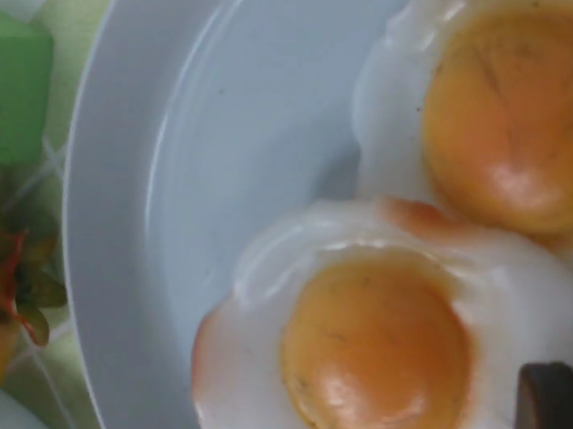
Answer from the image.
d(the surface at (333, 330), the surface at (164, 210)):
6.2 centimeters
distance from camera to the surface at (164, 210):
17.3 centimeters
the surface at (311, 199) to the surface at (337, 29) straight line:
3.4 centimeters
range to the surface at (552, 330):
11.4 centimeters
the surface at (311, 199) depth (from camera):
15.1 centimeters
the surface at (327, 338) distance from viewpoint:
12.8 centimeters
lens-to-surface at (333, 330) distance:
12.7 centimeters
